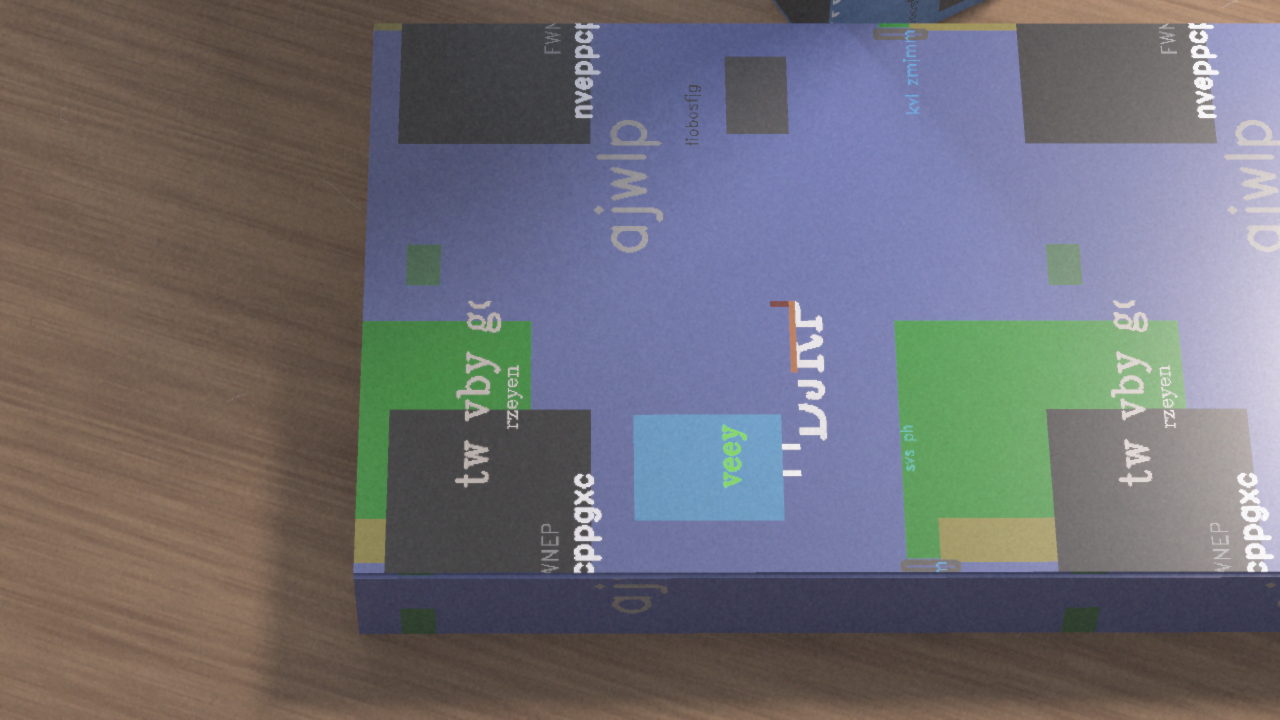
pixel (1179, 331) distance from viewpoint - 943 mm
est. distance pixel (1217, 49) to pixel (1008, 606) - 168 mm
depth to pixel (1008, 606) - 917 mm
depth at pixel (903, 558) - 907 mm
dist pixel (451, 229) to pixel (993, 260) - 134 mm
